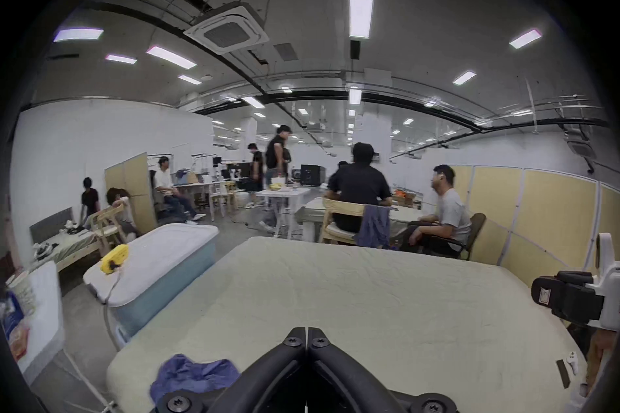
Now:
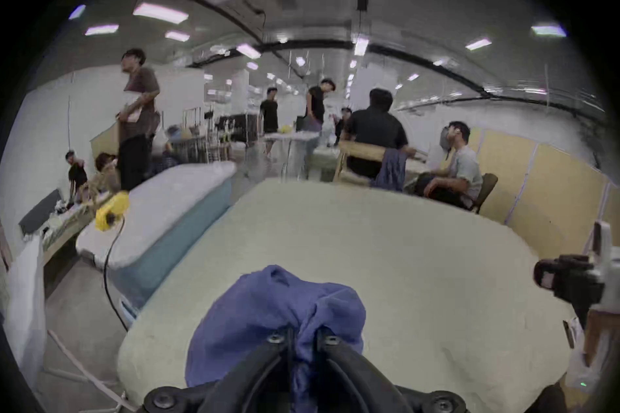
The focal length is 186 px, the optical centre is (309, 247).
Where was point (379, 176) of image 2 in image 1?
[361, 231]
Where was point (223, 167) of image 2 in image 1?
[208, 231]
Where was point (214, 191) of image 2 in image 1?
[197, 251]
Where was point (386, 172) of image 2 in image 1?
[367, 227]
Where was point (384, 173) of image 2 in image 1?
[366, 228]
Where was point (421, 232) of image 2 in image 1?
[386, 289]
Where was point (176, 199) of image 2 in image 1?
[165, 257]
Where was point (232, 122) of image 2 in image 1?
[238, 171]
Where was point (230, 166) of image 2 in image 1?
[214, 229]
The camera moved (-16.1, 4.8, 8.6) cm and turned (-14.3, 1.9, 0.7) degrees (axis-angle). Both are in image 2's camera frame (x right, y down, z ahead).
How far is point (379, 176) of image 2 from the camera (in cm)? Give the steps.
In image 1: (361, 231)
Lens distortion: too large to triangulate
Estimated depth ≈ 120.1 cm
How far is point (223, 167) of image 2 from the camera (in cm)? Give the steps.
In image 1: (208, 231)
Lens distortion: too large to triangulate
Estimated depth ≈ 66.3 cm
